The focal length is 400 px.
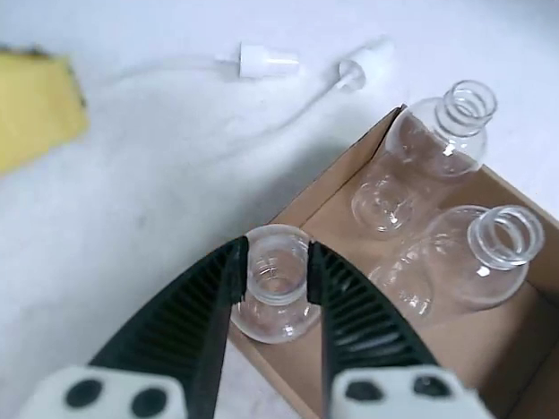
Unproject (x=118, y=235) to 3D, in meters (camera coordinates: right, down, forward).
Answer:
(-0.098, 0.016, 0.249)

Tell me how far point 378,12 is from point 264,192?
201 mm

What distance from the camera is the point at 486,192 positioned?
0.721ft

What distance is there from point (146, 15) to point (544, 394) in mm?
371

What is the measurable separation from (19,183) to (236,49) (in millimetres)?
180

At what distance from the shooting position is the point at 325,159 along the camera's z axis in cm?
28.2

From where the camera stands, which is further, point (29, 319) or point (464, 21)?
point (464, 21)

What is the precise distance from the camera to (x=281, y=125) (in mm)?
291

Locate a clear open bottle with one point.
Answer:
(275,315)

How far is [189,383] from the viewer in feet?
0.263

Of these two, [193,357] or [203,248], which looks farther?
[203,248]

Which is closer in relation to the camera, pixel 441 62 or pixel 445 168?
pixel 445 168

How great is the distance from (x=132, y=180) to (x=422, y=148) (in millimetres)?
182

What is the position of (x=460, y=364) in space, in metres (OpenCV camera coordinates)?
(0.103, 0.088, 0.229)

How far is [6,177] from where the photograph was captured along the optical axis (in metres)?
0.260

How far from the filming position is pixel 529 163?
0.963ft

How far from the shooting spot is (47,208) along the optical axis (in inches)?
9.99

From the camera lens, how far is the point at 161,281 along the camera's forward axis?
0.787 feet
